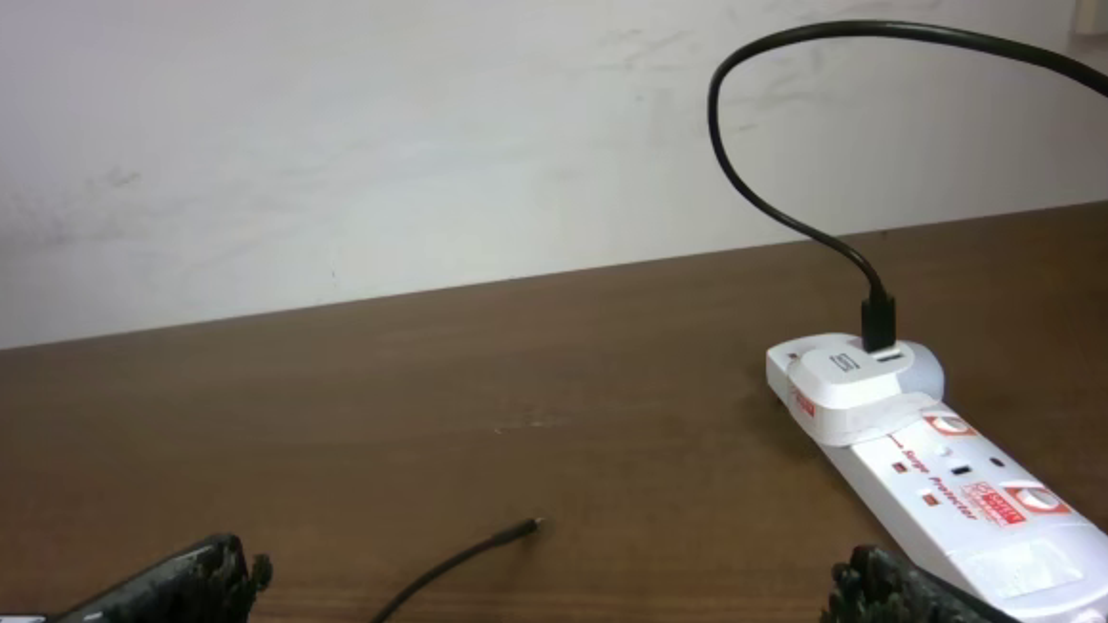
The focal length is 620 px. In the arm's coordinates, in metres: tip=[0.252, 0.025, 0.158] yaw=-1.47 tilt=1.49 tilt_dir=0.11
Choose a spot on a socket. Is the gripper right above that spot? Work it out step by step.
Socket: at (948, 486)
Spot straight below the gripper: below the image
Error right in the image: about 0.149 m
Error up in the image: about 0.141 m
Image right, in the arm's axes = (cos(yaw), sin(yaw)) = (cos(-1.47), sin(-1.47)) = (0.101, -0.995)
Image up, in the arm's axes = (-sin(yaw), cos(yaw)) = (0.995, 0.101)
Move = error right * image right + error up * image up = 0.149 * (0.101, -0.995) + 0.141 * (0.995, 0.101) = (0.155, -0.134) m
Target = tip + move = (0.252, 0.025) + (0.155, -0.134) = (0.407, -0.109) m
Length of the move = sqrt(0.155^2 + (-0.134)^2) = 0.205 m
Lined up (within 0.02 m)? 0.205 >= 0.02, so no
